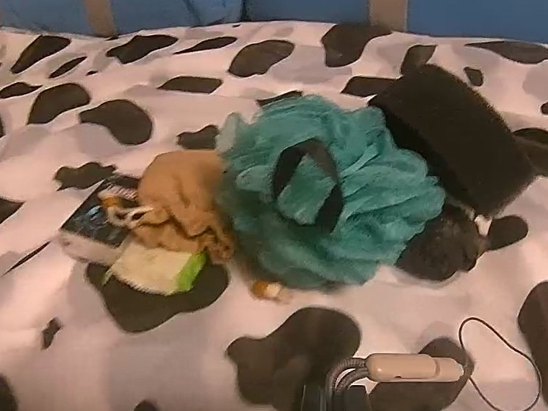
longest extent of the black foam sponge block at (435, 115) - 94 mm
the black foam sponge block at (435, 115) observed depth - 280 mm
